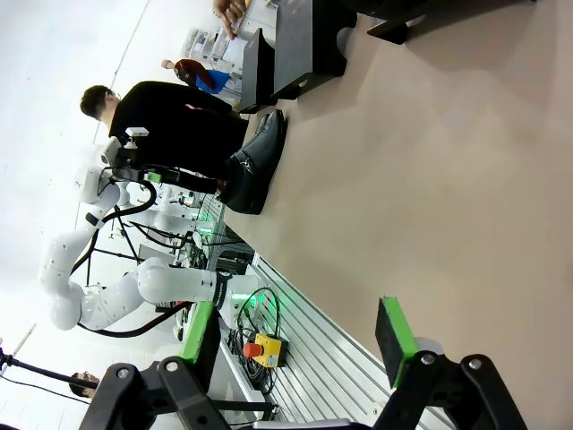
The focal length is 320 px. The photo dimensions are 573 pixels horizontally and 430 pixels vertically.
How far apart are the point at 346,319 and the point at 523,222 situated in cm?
24.7

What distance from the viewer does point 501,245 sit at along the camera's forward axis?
8.68 inches

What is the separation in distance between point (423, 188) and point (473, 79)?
13.1 centimetres

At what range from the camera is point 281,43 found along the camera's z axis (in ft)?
2.183

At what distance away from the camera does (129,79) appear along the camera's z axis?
449.9 centimetres

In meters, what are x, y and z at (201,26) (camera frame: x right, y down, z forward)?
(-1.445, -3.307, 4.689)

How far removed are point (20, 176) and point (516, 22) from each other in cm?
601.8

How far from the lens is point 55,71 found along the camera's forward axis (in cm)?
396.7

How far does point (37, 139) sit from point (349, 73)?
18.309 ft

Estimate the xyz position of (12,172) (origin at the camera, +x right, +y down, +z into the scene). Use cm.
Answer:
(-454.4, -81.1, 394.9)

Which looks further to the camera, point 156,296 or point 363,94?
point 156,296

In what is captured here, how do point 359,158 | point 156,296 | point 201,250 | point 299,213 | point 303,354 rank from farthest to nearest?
point 201,250 → point 156,296 → point 303,354 → point 299,213 → point 359,158

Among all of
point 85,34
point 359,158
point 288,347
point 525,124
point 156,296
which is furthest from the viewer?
point 85,34

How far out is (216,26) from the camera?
474.9 cm

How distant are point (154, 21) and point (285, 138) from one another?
5.341 meters

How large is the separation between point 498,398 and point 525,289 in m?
0.166

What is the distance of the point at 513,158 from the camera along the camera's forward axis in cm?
22.2

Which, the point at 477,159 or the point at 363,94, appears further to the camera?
the point at 363,94

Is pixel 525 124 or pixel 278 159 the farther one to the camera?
pixel 278 159

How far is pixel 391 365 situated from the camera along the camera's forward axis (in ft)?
0.351

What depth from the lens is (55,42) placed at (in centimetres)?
384.0

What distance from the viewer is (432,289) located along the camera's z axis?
278mm

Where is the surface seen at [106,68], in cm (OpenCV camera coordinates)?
(-294.0, -249.5, 431.4)
